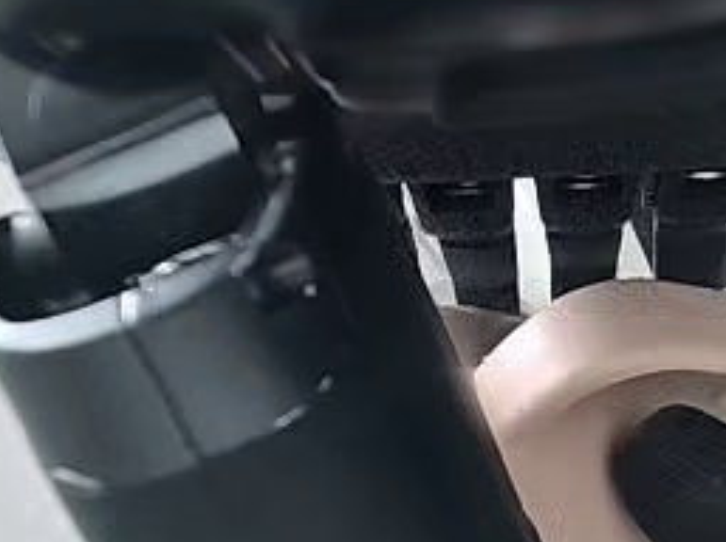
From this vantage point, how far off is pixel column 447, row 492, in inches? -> 2.7
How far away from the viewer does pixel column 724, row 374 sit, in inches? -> 4.0
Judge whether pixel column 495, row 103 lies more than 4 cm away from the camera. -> Yes
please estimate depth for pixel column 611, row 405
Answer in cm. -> 10.0
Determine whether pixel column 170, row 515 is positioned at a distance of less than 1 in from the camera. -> No
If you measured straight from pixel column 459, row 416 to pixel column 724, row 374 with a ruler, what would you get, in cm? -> 4.7
